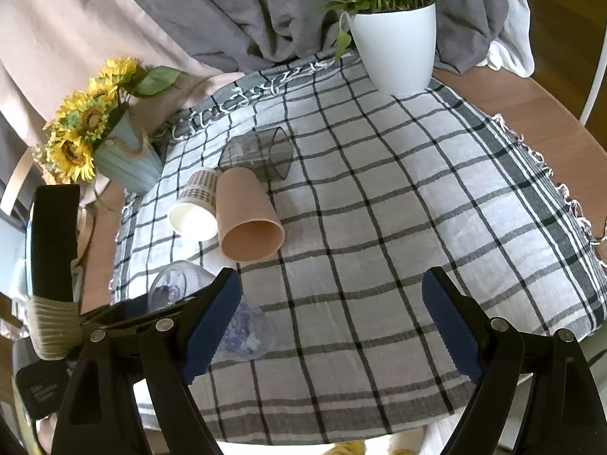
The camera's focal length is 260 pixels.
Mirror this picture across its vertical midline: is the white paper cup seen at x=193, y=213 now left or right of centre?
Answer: Right.
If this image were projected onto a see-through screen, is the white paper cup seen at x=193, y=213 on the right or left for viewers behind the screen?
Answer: Right.
